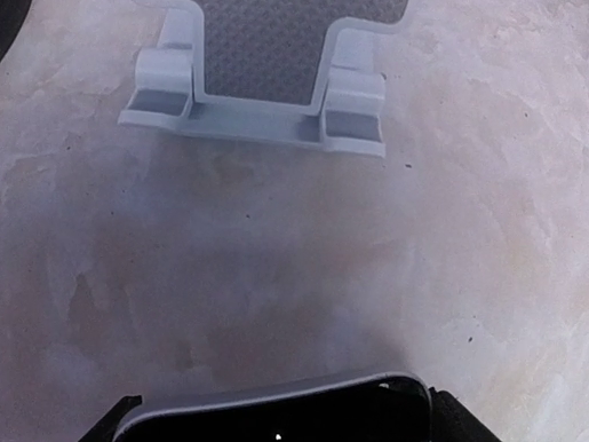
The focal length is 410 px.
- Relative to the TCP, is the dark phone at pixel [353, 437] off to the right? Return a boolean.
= true
